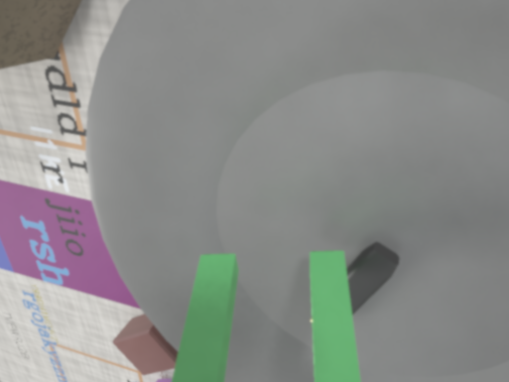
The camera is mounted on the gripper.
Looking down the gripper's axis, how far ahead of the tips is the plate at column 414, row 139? 1.0 centimeters.
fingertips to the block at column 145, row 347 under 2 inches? No.
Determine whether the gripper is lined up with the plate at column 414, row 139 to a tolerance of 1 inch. No.
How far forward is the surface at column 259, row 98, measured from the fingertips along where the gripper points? 2.5 centimeters.
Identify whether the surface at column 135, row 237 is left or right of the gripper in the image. Left.
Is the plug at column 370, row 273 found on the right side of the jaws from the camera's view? Yes.
